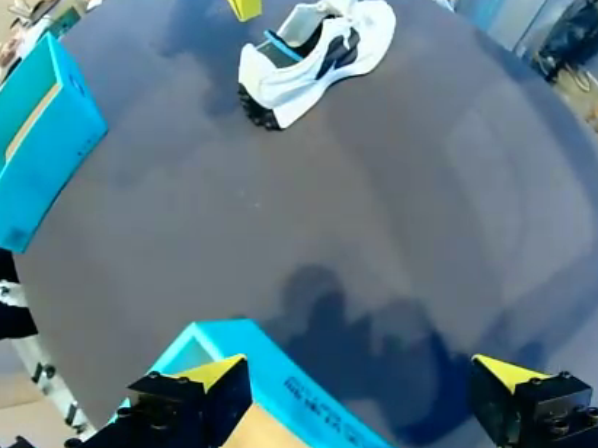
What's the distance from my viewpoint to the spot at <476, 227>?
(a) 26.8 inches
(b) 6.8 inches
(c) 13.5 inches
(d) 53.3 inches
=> (c) 13.5 inches
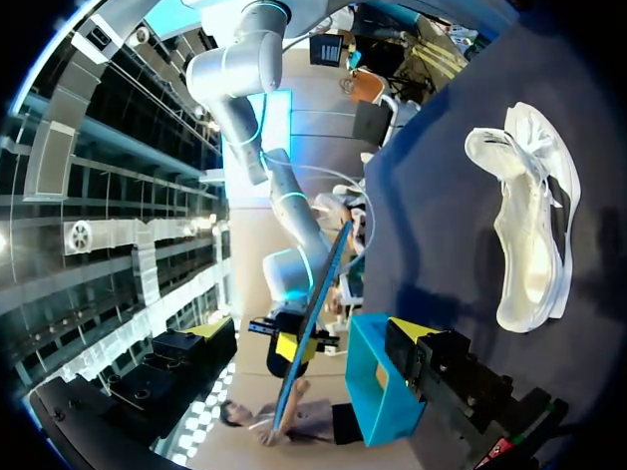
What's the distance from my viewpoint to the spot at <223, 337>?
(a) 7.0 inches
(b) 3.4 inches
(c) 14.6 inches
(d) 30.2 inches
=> (b) 3.4 inches
